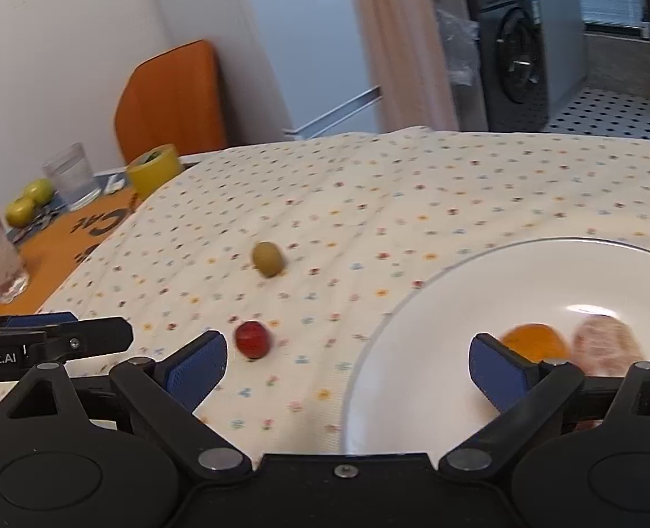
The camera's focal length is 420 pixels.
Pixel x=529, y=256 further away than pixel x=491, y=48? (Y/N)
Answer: N
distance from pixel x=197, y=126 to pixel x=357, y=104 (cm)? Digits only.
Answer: 44.4
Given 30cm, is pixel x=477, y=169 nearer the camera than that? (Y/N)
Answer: N
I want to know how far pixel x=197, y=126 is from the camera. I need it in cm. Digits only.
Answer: 105.1
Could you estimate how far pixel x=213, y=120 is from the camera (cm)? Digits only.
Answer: 101.7
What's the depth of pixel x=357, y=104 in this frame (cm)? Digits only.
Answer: 112.3
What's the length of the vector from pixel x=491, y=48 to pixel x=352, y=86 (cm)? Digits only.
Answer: 71.0
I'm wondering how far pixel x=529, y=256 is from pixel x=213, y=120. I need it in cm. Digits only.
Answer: 96.4
